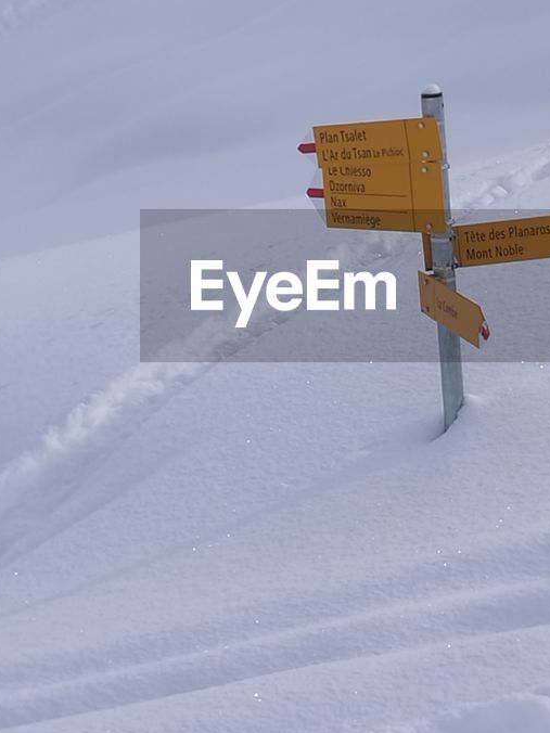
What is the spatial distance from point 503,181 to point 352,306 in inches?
75.4

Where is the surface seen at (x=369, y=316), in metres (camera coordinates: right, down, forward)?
(0.42, -0.22, 5.93)

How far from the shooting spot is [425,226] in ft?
13.8

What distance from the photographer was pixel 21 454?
5.37 m

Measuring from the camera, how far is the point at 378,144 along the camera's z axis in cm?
417

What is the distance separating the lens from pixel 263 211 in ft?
26.5

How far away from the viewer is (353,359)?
5492mm

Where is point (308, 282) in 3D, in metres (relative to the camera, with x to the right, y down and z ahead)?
(0.17, -0.42, 6.63)

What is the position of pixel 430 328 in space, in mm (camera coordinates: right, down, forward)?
(658, -164, 5678)

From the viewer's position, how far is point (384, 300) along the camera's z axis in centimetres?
608

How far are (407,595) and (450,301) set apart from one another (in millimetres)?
1029

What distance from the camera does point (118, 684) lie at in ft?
11.4

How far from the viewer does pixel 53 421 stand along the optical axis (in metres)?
5.56

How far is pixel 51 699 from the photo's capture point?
11.4 feet
